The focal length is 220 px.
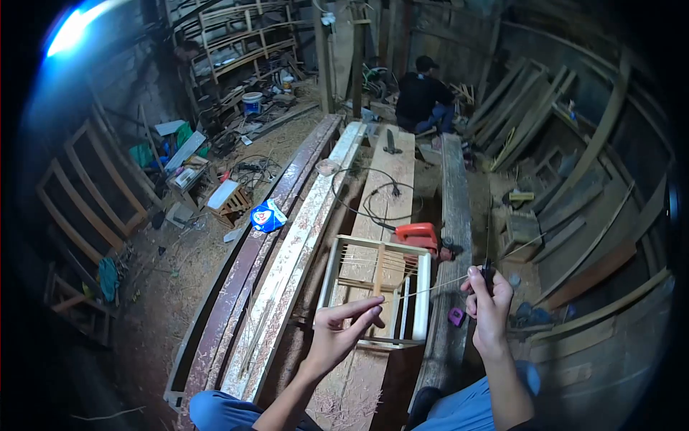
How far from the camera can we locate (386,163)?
46.33 inches

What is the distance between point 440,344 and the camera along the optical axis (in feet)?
2.086

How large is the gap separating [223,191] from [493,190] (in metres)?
2.370

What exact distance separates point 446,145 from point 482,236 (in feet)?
2.561

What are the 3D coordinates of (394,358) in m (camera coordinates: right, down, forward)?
(0.259, 0.739, 0.974)

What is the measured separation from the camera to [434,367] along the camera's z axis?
23.03 inches

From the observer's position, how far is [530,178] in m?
1.619

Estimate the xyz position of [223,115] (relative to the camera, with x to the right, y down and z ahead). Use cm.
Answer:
(-181.4, -153.7, 266.0)

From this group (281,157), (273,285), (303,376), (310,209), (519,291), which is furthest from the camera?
(281,157)

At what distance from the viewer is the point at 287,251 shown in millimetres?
863

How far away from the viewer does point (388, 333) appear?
0.670 metres

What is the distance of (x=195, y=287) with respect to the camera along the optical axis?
1.311 meters

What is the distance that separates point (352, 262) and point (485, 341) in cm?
62.7

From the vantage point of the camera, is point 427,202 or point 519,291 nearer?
point 519,291

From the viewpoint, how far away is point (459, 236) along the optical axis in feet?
2.879

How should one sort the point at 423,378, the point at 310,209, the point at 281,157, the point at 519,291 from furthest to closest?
the point at 281,157, the point at 519,291, the point at 310,209, the point at 423,378

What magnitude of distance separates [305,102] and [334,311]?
133.22 inches

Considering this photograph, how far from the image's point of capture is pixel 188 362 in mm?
552

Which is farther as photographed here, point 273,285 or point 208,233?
point 208,233

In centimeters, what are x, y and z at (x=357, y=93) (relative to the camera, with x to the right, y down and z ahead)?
(13.9, -148.6, 232.1)

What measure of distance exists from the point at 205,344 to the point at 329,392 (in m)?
0.487

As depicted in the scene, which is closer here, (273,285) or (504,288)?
(504,288)

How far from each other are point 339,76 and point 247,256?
322.8cm
